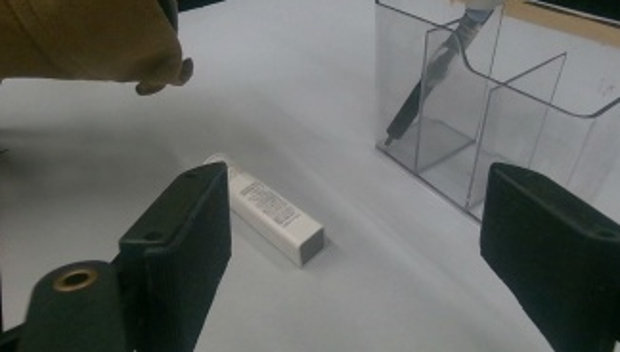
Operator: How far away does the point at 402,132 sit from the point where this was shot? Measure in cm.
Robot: 25.6
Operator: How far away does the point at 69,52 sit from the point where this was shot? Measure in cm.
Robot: 22.4
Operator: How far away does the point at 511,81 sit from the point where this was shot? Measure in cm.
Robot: 19.0
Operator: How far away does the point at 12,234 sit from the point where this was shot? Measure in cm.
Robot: 25.5
